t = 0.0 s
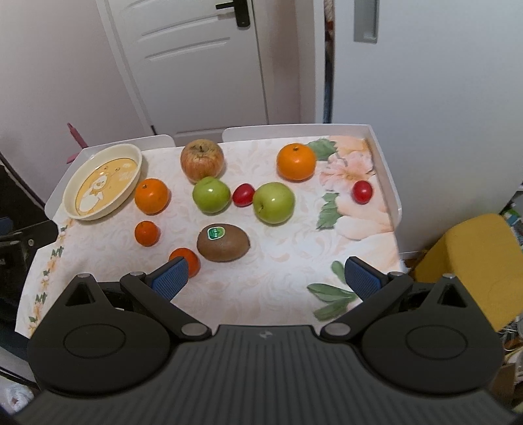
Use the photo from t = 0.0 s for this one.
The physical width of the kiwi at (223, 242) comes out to 6.7 cm.
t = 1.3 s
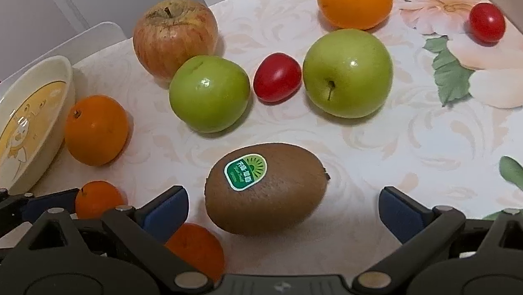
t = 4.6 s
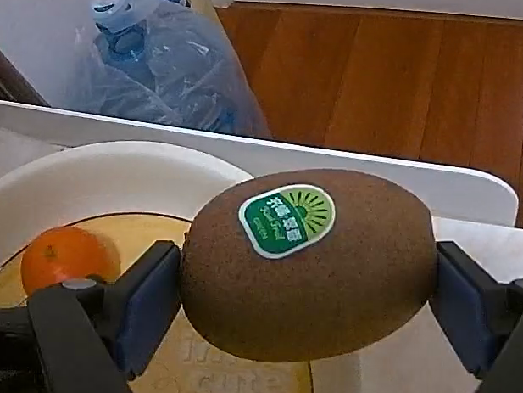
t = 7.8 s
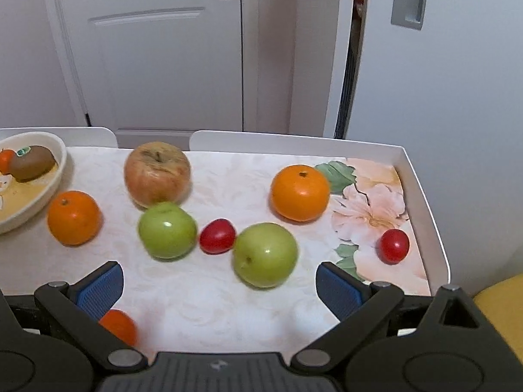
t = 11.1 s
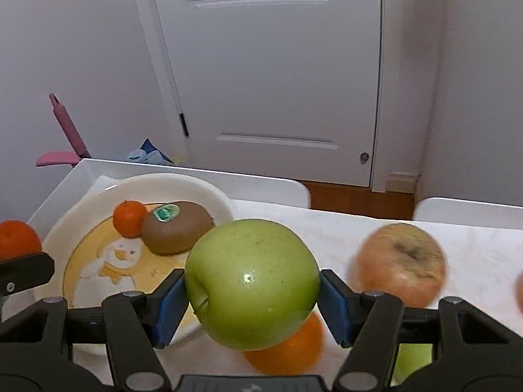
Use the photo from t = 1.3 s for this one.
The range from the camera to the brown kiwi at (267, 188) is 14.6 cm.
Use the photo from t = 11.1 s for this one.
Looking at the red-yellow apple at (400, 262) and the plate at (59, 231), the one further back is the plate.
